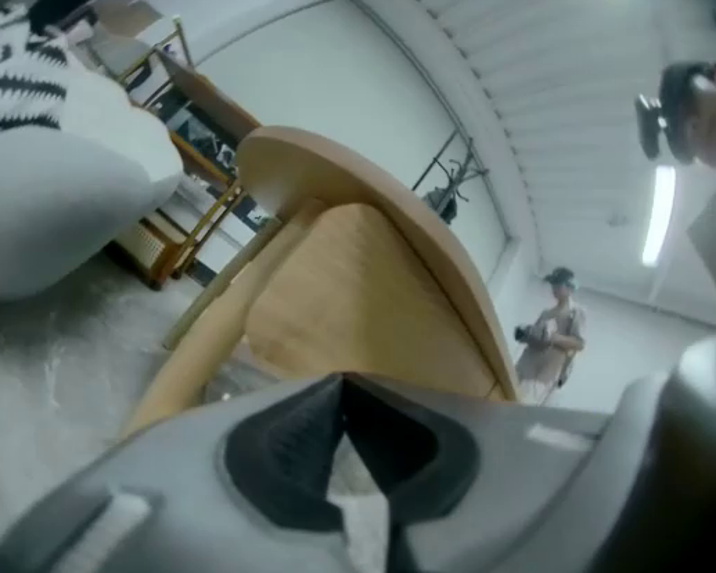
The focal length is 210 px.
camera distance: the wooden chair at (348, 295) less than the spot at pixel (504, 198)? Yes.
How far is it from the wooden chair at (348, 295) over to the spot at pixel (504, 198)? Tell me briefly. Estimated: 3.02 m.
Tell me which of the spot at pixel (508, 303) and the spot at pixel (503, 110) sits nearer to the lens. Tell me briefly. Pretty sure it's the spot at pixel (503, 110).
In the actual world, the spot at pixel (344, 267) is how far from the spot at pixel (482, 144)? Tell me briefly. I'd say 2.68 m.
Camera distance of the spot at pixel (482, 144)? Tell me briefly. 1.84 m, roughly.
